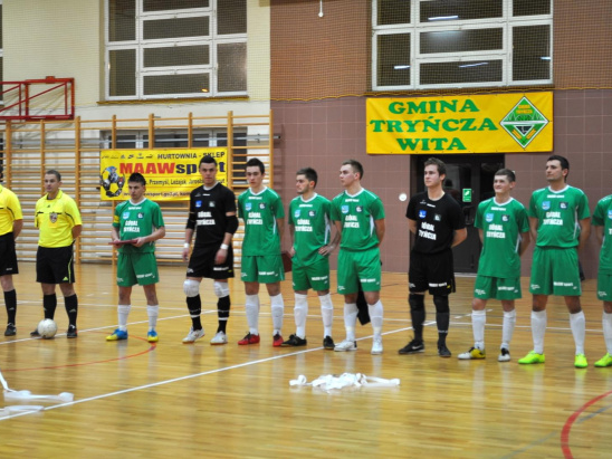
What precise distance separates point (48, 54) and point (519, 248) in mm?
15701

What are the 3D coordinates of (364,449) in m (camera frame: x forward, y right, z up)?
(4.85, 0.33, -1.24)

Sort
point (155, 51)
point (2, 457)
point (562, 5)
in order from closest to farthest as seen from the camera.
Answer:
point (2, 457) < point (562, 5) < point (155, 51)

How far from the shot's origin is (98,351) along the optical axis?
8.41 m

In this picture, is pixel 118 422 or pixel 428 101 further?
pixel 428 101

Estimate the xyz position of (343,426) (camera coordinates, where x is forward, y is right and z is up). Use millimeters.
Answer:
(5407, 236, -1238)

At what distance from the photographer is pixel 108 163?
20.0 metres

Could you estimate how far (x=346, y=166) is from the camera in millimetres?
8322

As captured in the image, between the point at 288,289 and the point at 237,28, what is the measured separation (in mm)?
7339

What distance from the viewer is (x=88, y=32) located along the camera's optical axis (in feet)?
66.4

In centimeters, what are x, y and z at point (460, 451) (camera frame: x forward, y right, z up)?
(480, 86, -124)

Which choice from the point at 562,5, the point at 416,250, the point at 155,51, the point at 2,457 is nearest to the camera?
the point at 2,457

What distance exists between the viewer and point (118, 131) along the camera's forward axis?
20264 mm

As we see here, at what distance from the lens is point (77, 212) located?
9.43 m

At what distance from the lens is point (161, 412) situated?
5801 millimetres

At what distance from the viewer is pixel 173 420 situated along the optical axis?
5575 millimetres

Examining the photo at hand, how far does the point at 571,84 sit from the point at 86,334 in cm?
1112

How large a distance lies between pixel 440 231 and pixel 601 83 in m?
9.91

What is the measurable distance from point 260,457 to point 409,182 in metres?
13.6

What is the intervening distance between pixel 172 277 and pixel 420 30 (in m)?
7.18

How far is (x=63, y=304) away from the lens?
489 inches

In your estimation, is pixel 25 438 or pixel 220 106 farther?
pixel 220 106

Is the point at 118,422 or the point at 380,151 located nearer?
the point at 118,422
